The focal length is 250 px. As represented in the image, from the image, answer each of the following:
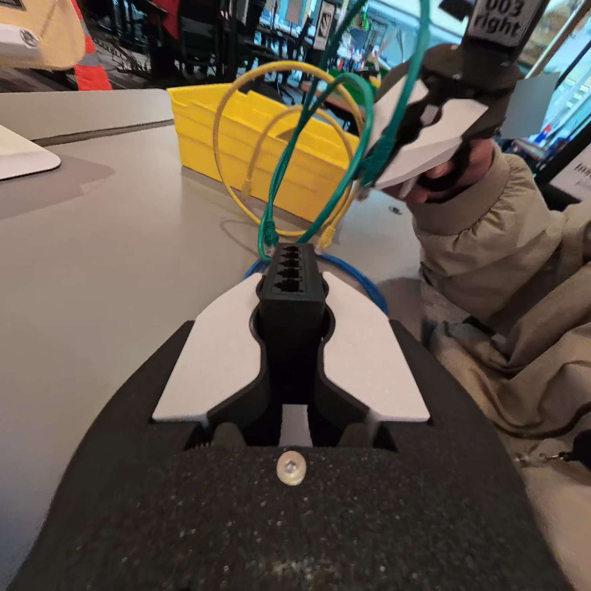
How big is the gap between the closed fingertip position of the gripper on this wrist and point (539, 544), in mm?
121

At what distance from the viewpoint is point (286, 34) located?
3664 mm

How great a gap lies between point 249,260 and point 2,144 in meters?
0.35

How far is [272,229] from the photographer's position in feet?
0.70

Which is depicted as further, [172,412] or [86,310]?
[86,310]

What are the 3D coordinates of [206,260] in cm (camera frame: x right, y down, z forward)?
(-10.7, -4.1, 29.6)

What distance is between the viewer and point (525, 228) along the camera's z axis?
28.2cm

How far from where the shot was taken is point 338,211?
33.0 centimetres

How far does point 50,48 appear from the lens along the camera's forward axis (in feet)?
0.85

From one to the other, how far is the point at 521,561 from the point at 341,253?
37.0cm

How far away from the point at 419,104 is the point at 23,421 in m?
0.34

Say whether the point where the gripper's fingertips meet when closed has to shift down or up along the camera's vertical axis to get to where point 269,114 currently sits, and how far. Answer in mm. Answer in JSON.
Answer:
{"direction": "up", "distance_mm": 357}

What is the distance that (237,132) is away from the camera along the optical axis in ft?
1.16

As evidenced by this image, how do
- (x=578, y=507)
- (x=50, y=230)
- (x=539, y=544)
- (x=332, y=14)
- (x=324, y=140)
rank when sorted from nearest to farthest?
(x=539, y=544)
(x=578, y=507)
(x=50, y=230)
(x=324, y=140)
(x=332, y=14)

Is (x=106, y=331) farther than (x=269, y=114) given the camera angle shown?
No

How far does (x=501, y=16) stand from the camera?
0.571ft

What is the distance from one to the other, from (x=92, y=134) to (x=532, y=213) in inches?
25.13

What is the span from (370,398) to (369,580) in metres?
0.03

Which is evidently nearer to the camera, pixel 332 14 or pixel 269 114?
pixel 269 114

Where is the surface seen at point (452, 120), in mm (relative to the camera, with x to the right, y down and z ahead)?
(106, -118, 167)

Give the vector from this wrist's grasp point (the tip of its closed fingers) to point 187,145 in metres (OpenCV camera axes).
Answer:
(-0.171, -0.230, 0.255)

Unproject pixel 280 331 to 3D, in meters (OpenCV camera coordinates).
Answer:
(-0.005, 0.013, 0.092)

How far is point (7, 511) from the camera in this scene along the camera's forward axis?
0.431 ft

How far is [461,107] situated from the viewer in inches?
6.79

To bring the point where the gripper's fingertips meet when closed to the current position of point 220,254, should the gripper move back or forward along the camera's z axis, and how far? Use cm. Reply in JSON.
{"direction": "forward", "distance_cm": 16.8}

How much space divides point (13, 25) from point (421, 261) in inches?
21.89

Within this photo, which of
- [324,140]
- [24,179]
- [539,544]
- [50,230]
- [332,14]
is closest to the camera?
[539,544]
